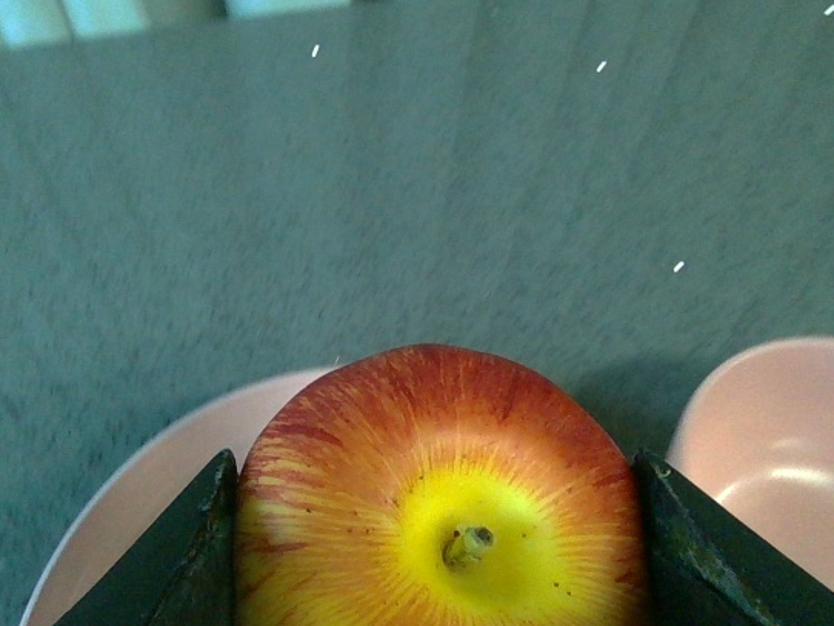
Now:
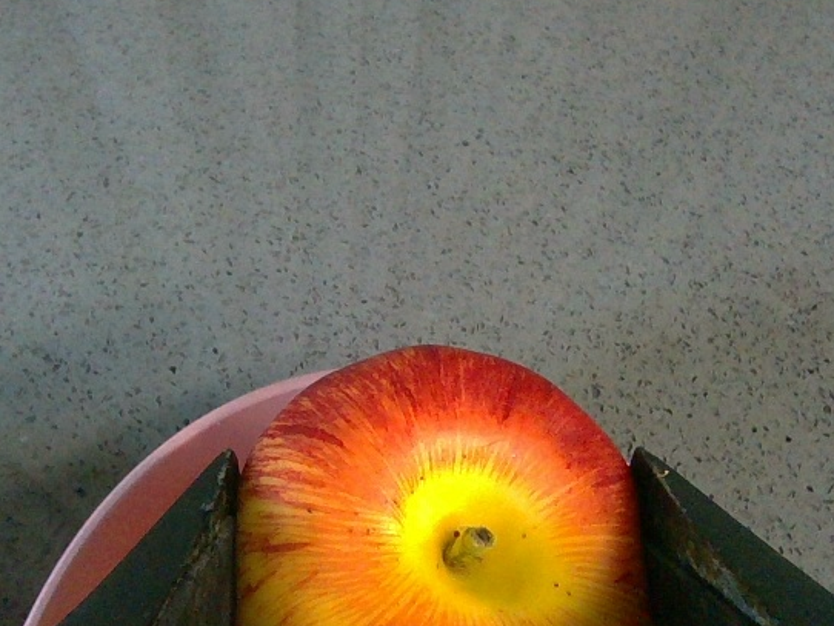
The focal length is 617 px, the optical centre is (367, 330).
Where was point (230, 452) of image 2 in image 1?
on the gripper
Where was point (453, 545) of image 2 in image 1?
moved
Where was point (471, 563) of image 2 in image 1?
moved
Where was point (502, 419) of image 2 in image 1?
moved
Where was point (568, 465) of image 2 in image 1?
moved
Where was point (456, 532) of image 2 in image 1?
moved
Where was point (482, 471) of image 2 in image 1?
moved
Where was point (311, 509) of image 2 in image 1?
moved
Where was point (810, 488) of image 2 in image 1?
out of view
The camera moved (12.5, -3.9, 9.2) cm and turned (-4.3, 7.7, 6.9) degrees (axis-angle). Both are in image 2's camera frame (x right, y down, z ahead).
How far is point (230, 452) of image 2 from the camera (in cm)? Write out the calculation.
Match in image 1: it moves with the camera, so can't triangulate
Depth ~ 9.3 cm
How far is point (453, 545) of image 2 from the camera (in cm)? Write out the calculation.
Match in image 1: it moved, so can't triangulate
Depth ~ 8.2 cm
